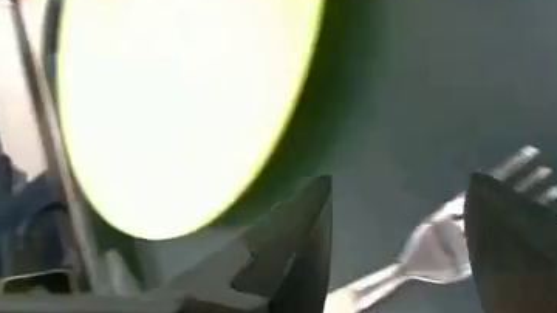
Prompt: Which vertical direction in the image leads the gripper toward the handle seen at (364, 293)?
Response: down

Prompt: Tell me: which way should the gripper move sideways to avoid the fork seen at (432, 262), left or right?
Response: left

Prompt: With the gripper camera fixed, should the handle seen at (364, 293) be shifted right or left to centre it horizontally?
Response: left

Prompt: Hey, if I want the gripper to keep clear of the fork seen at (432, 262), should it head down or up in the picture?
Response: up

